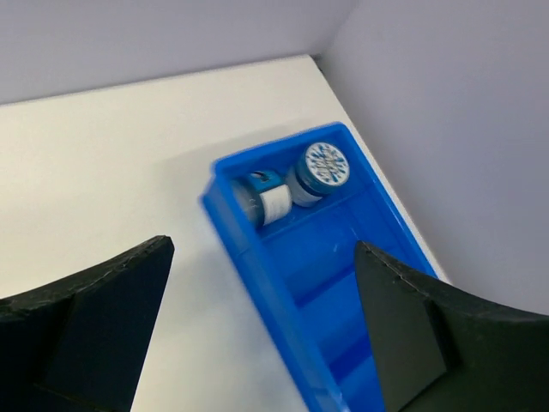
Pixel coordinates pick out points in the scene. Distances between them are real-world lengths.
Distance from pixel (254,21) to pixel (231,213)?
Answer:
282 mm
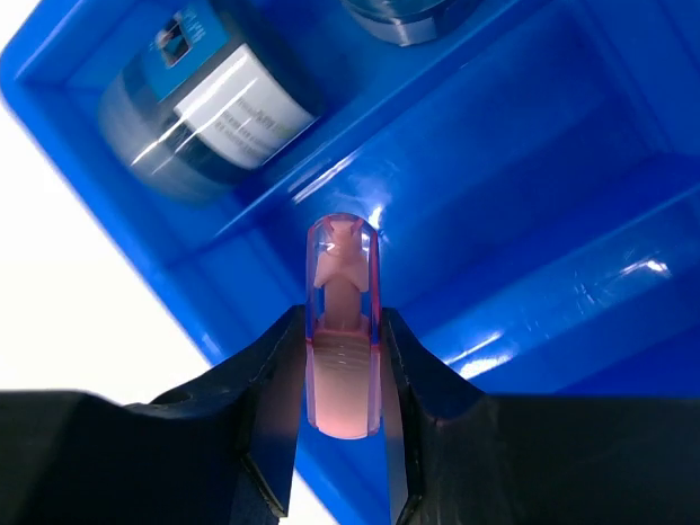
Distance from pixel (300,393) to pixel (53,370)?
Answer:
264 mm
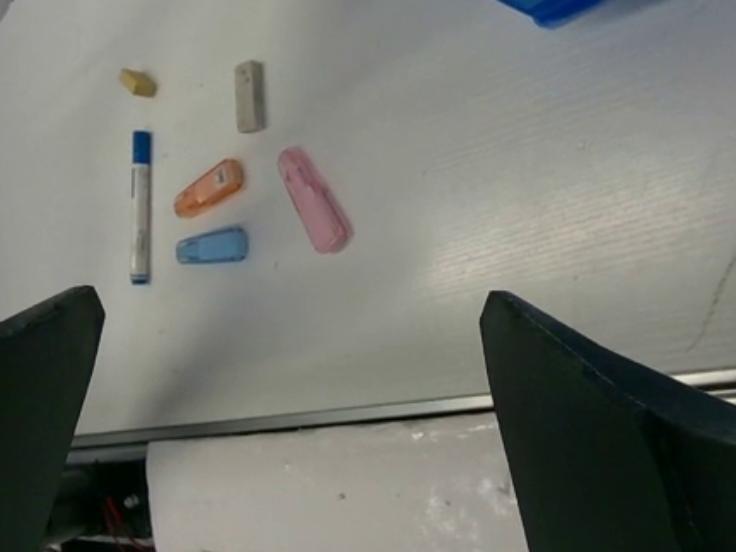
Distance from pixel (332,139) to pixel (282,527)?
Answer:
284 mm
